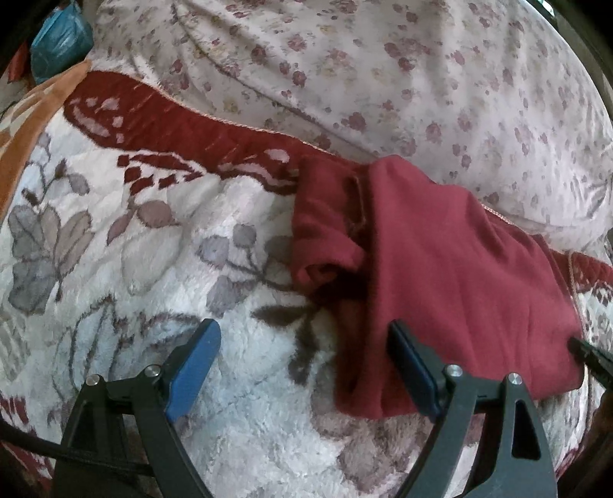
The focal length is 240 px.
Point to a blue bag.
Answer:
(58, 42)

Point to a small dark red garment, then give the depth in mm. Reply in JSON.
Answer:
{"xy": [441, 268], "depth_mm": 134}

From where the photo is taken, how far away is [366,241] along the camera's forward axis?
13.3cm

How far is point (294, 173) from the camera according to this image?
23.1cm

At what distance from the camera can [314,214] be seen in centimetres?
14.4

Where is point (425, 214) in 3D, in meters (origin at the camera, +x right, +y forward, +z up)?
(0.095, 0.164, 0.033)

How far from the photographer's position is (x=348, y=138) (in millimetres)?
280

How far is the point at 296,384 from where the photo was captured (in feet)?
0.36

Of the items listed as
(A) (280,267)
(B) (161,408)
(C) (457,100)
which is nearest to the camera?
(B) (161,408)

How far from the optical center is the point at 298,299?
5.56 inches

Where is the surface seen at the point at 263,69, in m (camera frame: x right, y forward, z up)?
(-0.052, 0.235, 0.249)

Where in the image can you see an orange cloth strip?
(23,146)

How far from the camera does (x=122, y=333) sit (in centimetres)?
10.6

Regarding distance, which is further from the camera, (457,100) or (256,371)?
(457,100)

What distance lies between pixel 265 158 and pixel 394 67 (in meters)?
0.22

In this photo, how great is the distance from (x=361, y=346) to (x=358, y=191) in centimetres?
10.3

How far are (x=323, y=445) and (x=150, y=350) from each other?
101 millimetres

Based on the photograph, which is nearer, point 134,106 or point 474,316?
point 474,316

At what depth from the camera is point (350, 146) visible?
288 mm

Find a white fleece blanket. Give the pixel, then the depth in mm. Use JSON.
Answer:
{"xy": [153, 268], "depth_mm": 137}

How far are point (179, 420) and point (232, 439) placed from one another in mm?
29
